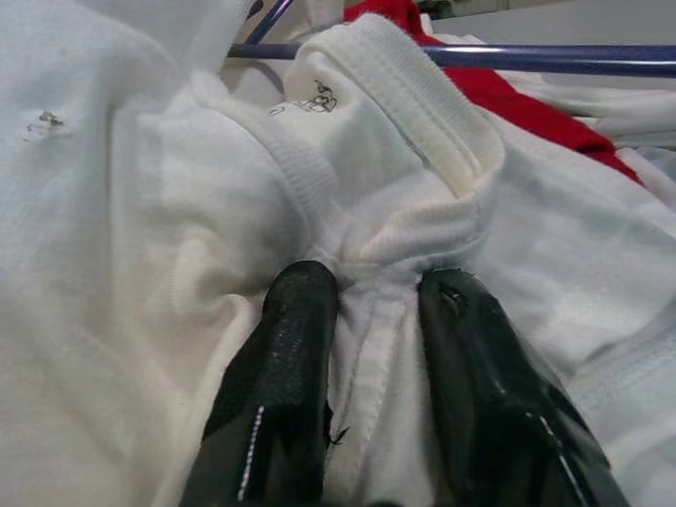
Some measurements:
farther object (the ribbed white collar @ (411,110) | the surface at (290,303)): The ribbed white collar @ (411,110).
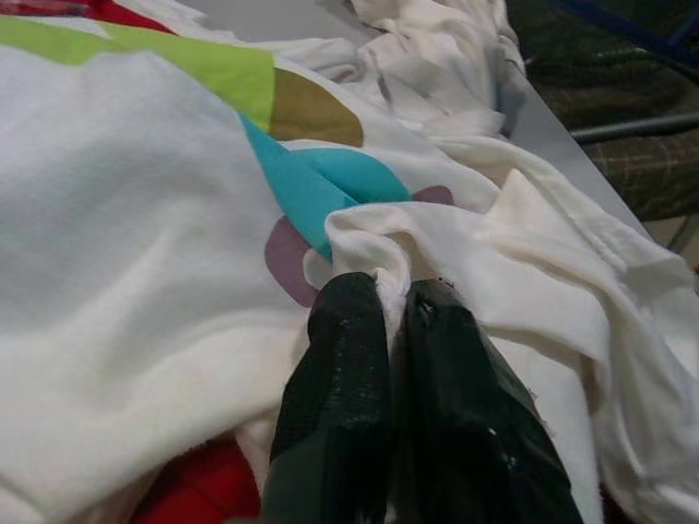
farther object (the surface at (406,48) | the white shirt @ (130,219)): The surface at (406,48).
